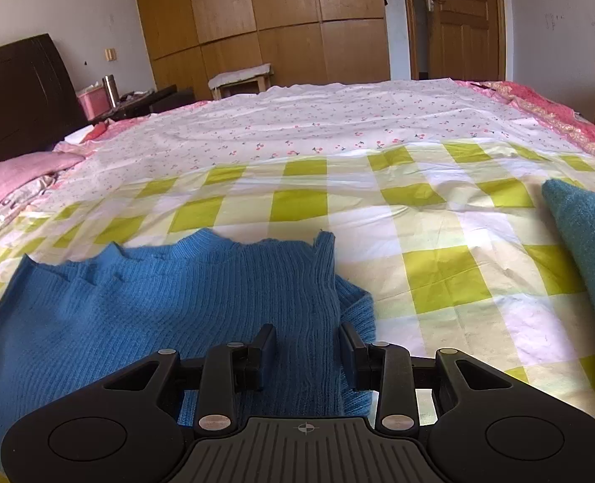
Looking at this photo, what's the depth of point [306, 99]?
75.5 centimetres.

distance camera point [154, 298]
21.3 centimetres.

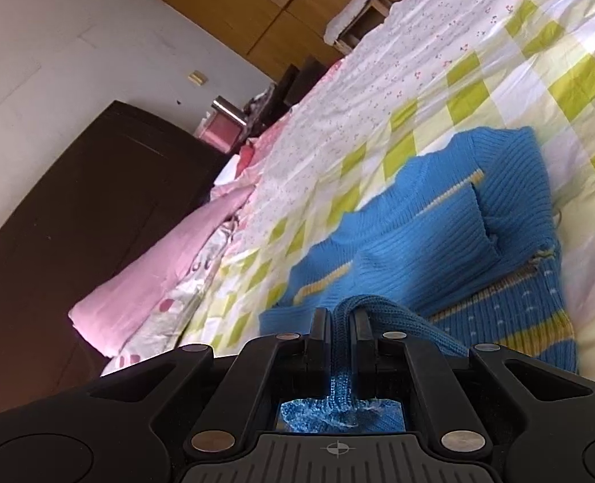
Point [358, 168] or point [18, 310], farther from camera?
Point [18, 310].

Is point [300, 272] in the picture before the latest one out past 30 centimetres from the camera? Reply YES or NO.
NO.

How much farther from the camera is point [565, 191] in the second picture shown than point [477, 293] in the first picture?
7.1 centimetres.

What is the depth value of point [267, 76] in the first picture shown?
172.3 centimetres.

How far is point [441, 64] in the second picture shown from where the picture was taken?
57.3 centimetres.

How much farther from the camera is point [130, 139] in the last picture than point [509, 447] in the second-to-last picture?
153.9 centimetres.

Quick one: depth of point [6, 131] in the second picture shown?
134.8 centimetres.

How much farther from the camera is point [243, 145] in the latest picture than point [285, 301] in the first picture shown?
147.8 centimetres.

